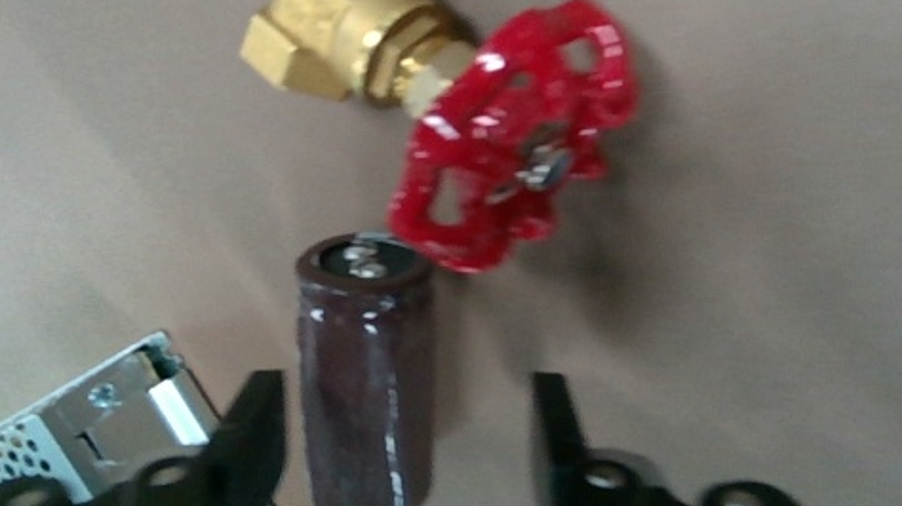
Compared with the dark brown cylindrical capacitor, which side edge of the frame is the red handle farther from, right or left?
Answer:
left
From the camera's view, which side of the red handle should you push, left or right, to slide it toward the dark brown cylindrical capacitor?
Answer:
right
